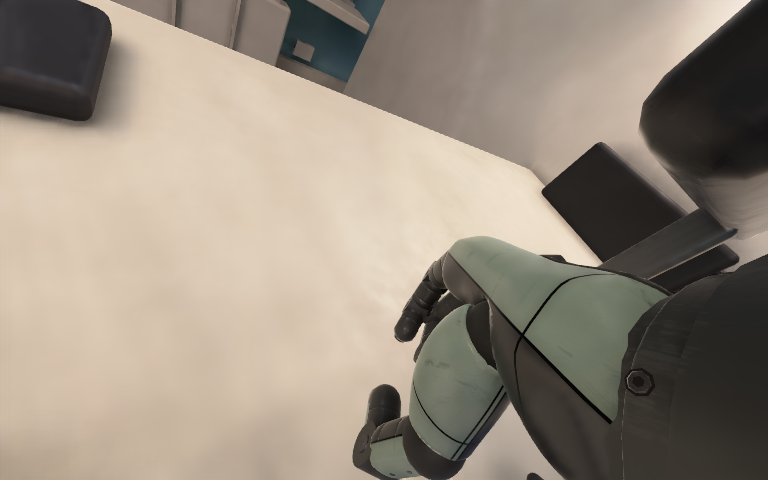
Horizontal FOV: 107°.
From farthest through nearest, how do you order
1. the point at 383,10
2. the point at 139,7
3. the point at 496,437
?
1. the point at 383,10
2. the point at 139,7
3. the point at 496,437

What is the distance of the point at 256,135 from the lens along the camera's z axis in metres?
0.33

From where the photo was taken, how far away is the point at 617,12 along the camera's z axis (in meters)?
0.85

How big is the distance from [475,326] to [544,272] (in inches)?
0.96

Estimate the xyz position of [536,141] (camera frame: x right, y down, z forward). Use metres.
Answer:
(0.549, -0.354, 1.026)

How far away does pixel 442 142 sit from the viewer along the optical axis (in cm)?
69.3

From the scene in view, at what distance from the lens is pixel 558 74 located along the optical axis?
0.98 metres

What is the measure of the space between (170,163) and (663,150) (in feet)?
1.06

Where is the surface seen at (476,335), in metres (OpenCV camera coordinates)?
(0.027, 0.028, 0.082)

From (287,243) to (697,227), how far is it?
42.7cm

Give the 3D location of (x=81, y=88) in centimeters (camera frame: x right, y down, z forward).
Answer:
(-22.6, -11.3, 21.3)

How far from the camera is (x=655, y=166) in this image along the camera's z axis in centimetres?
77.8

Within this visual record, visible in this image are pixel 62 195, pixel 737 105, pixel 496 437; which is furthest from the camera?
pixel 496 437

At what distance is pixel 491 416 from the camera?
3.26 inches

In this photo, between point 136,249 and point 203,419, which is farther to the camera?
point 136,249

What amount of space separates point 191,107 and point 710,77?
15.26 inches

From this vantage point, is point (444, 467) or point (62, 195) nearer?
point (444, 467)

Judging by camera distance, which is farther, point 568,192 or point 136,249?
point 568,192

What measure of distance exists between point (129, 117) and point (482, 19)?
1426 mm

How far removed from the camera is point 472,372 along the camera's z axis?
0.08 metres

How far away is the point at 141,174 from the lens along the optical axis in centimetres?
22.6

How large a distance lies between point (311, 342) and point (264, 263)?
75 millimetres

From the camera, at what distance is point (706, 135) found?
9.4 cm
